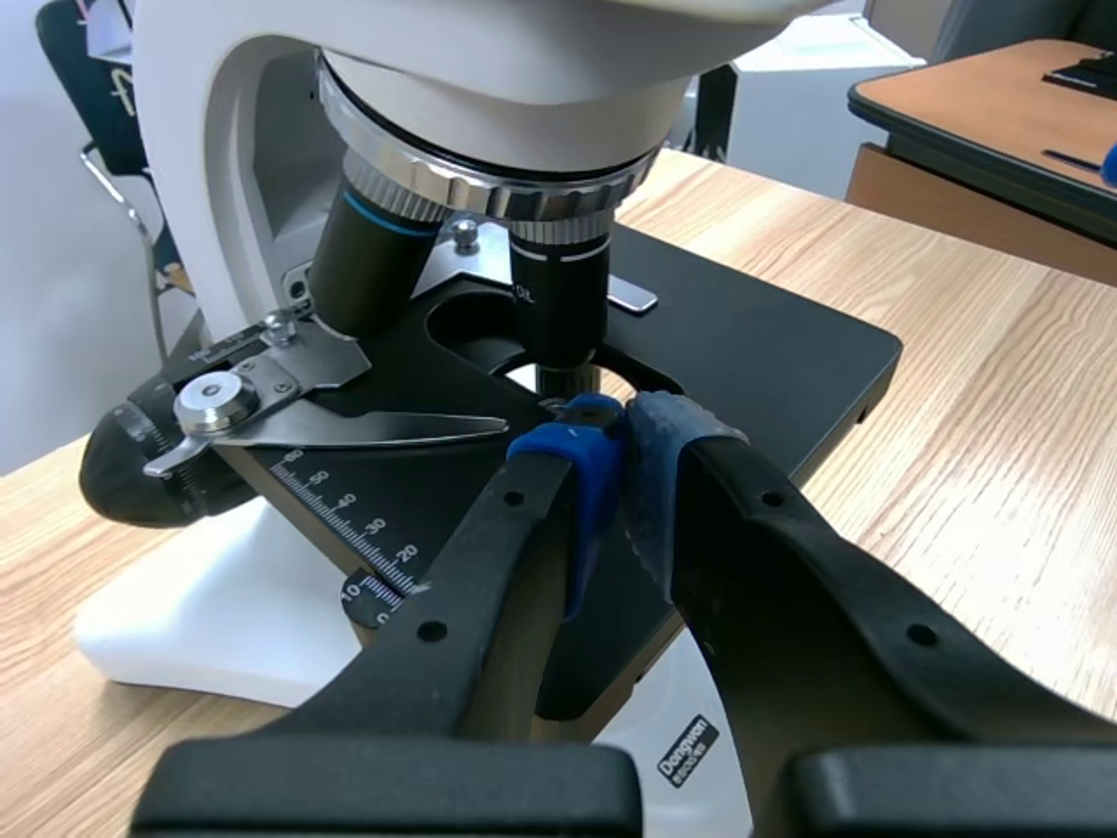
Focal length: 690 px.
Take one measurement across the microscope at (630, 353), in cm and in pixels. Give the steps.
Physical span ≈ 18.5 cm
Edge pixels: (194, 353), (899, 353)
Apparent span = 899 - 194 = 705 px
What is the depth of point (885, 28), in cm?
170.2
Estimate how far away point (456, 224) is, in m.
0.213
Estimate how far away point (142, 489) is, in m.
0.219
